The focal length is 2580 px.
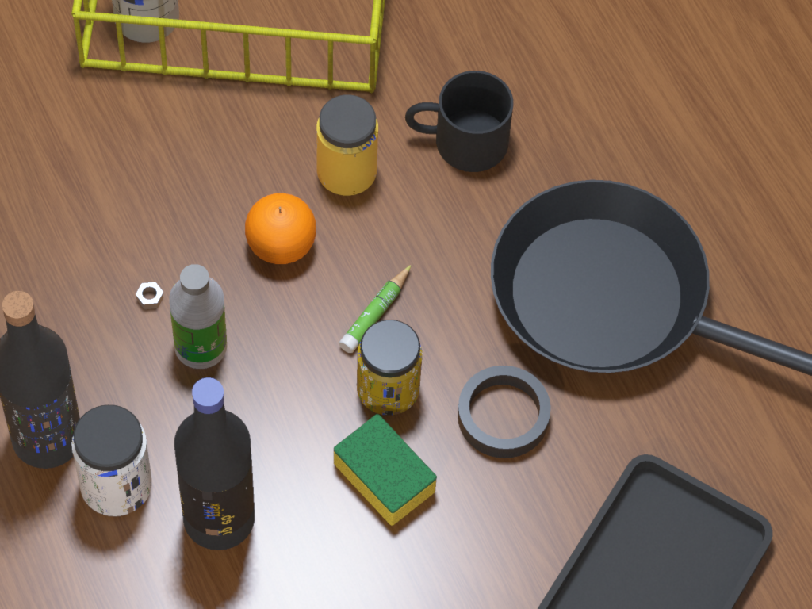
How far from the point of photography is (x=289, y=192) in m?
2.909

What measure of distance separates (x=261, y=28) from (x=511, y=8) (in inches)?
12.82

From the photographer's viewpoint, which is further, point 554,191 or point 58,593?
point 554,191

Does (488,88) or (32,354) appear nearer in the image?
(32,354)

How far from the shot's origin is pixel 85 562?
2.693 m

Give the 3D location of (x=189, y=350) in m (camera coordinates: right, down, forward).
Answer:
(-0.232, 0.050, 2.766)

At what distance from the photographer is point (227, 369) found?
2803mm

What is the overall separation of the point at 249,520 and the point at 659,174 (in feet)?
2.087

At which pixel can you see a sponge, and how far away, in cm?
(384, 469), 270.9 cm

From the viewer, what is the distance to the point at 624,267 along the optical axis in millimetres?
2871

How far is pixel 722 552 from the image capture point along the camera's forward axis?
2.716 m

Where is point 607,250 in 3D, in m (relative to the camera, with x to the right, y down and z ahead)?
(0.224, -0.061, 2.881)

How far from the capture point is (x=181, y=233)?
2.880m

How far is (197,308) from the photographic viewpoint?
2.695 meters

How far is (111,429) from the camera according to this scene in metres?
2.626

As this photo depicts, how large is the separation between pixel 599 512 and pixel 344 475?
274 millimetres

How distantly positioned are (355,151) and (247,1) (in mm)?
308

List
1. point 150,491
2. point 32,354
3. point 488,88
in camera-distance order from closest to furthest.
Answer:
point 32,354 → point 150,491 → point 488,88
